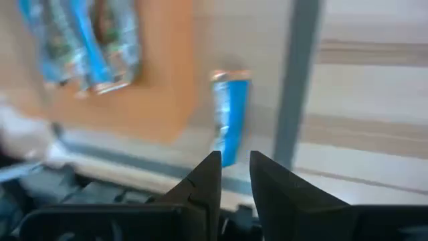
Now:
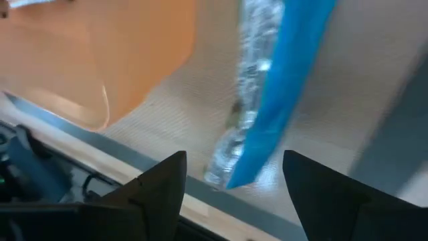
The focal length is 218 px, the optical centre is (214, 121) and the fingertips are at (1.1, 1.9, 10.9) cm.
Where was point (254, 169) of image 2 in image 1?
[232, 156]
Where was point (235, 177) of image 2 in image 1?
[222, 160]
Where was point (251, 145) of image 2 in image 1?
[228, 143]
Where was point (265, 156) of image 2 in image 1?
[235, 149]
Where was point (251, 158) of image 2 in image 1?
[229, 150]
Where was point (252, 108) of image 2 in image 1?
[225, 125]
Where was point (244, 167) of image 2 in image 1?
[227, 155]
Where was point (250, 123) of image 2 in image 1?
[226, 131]
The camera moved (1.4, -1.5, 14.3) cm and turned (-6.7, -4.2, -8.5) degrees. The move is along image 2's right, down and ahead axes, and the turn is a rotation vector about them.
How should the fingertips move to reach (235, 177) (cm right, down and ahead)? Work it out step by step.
Same point in image 1: (222, 160)
Lens distortion: small
Without the rotation = (222, 160) rotated by (6.7, 4.2, 8.5) degrees = (234, 136)
Shift in y = 136 - 177 = -41 px
Pixels from centre = 136 - 121 = 15 px
Depth = (focal length * move down - pixels from centre * move ahead) / shift = (218 * (-1.5) - 15 * 14.3) / (-41) = (-327 - 214.5) / (-41) = -541.5 / (-41) = 13.2 cm
Right of the camera = (x - centre x) * depth / focal length = (235 - 214) * 13.2 / 218 = 1.3 cm
Down from the camera = (y - centre y) * depth / focal length = (177 - 121) * 13.2 / 218 = 3.4 cm
Offset = (right, down, depth) - fingertips = (1.3, 3.4, 13.2) - (1.1, 1.9, 10.9) = (0.2, 1.5, 2.3) cm
Between the fingers? no
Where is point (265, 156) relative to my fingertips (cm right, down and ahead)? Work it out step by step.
Same point in image 1: (235, 149)
Lens distortion: small, but the shift is too small to rely on once the turn is undone
Depth by eye ≈ 13.0 cm
Right of the camera = (x - centre x) * depth / focal length = (265 - 214) * 13.0 / 218 = 3.0 cm
Down from the camera = (y - centre y) * depth / focal length = (156 - 121) * 13.0 / 218 = 2.1 cm
Offset = (right, down, depth) - fingertips = (3.0, 2.1, 13.0) - (1.1, 1.9, 10.9) = (1.9, 0.2, 2.1) cm
Between the fingers? no
